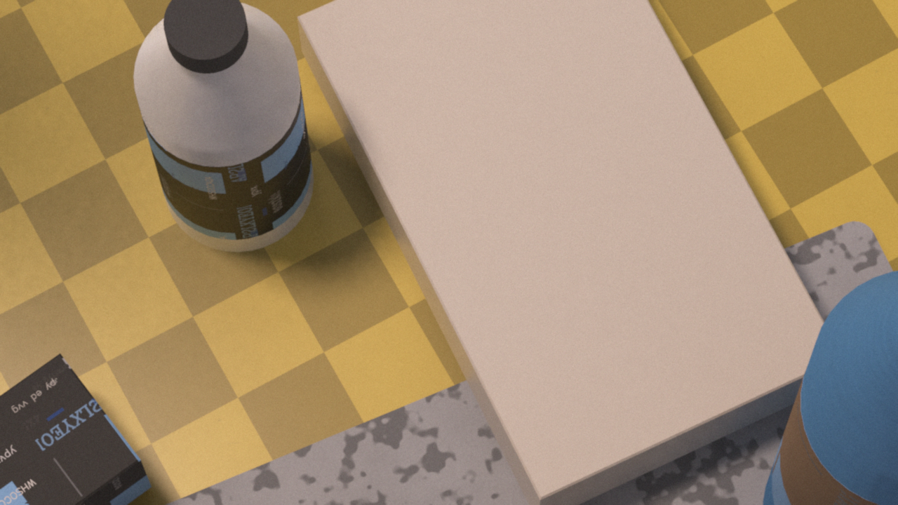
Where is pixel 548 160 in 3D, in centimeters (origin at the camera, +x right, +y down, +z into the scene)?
(4.0, -3.7, 120.5)

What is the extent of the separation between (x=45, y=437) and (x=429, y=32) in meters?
0.23

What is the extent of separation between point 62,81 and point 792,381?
33.2cm

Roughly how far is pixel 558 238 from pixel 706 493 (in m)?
0.12

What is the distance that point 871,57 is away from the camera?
1.26 m

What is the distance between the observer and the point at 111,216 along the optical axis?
4.072ft

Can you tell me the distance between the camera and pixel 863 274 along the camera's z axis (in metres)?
1.23

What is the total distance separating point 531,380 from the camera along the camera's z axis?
1174 mm

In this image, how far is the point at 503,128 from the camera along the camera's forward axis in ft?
3.97

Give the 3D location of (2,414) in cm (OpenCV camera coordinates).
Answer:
(-17.3, 6.3, 116.8)

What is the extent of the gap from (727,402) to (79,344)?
0.26 m

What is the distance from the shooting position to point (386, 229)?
4.062ft

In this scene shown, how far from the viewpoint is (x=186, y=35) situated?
109.0 centimetres

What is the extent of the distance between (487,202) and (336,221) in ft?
0.24

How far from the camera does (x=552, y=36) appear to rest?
1223 millimetres

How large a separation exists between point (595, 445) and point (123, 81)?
0.26 metres

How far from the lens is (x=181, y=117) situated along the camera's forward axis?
1.12 m

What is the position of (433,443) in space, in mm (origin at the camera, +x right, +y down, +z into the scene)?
(-6, 77, 1206)
